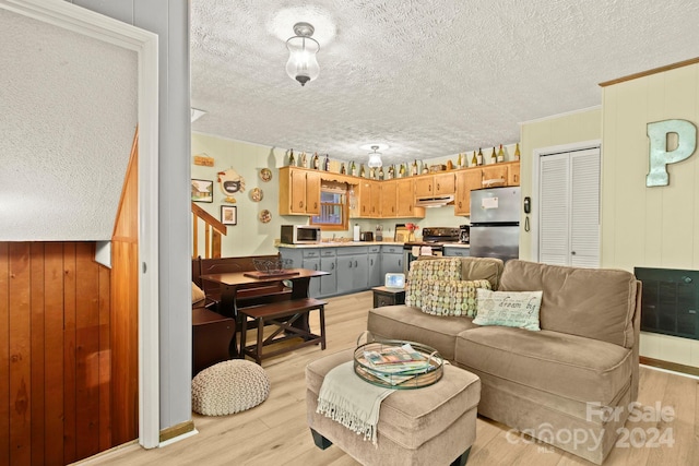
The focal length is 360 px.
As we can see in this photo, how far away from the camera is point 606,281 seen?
228 centimetres

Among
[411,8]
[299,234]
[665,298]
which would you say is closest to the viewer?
[411,8]

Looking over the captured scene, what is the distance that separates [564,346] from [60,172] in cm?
293

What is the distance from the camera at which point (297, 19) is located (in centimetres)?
236

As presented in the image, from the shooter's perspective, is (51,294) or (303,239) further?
(303,239)

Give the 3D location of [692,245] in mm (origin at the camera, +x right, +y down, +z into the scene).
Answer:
(2797, 98, 2965)

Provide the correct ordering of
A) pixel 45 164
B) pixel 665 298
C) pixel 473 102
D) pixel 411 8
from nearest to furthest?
pixel 45 164, pixel 411 8, pixel 665 298, pixel 473 102

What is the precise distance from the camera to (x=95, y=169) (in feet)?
6.78

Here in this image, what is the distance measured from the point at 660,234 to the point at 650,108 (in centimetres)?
110

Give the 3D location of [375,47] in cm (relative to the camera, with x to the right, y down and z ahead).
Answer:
(19, -138, 270)

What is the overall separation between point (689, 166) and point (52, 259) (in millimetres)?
4825

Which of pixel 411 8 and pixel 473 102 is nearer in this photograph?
pixel 411 8

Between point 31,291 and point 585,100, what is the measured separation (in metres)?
5.05

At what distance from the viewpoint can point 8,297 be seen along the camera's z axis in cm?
224

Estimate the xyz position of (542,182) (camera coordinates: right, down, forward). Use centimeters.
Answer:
(237, -62, 447)

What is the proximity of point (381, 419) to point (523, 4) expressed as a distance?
8.07ft

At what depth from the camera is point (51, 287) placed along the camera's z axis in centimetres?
239

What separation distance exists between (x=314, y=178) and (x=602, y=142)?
4031 mm

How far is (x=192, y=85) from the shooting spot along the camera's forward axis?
134 inches

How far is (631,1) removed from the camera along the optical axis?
2.17 metres

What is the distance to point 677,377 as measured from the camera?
2.90 meters

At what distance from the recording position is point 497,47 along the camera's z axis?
8.89 feet
